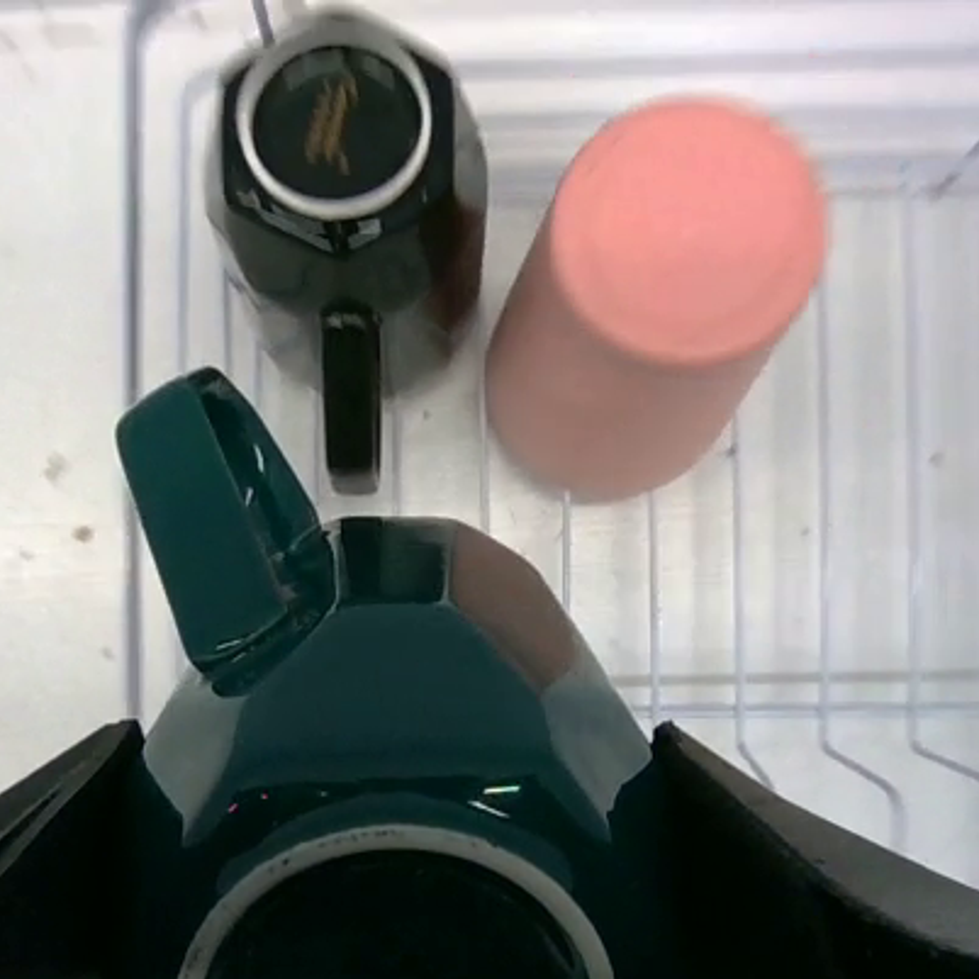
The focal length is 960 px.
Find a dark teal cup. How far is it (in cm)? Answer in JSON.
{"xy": [393, 955], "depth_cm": 9.6}
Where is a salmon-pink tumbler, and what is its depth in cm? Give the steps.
Position in the image: (675, 261)
Endpoints: (542, 227), (762, 368)
Apparent size = √((762 − 542)² + (368 − 227)²) = 261 px
Actual size ≈ 6.0 cm
Distance from the camera = focal length × actual size / apparent size = 960 × 6.0 / 261 = 22.1 cm
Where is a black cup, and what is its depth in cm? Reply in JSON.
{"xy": [349, 171], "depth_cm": 23.0}
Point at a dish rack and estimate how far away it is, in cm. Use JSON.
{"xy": [892, 590], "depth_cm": 35.7}
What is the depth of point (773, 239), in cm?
20.7
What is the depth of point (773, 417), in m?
0.357
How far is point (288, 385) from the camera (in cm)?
36.4
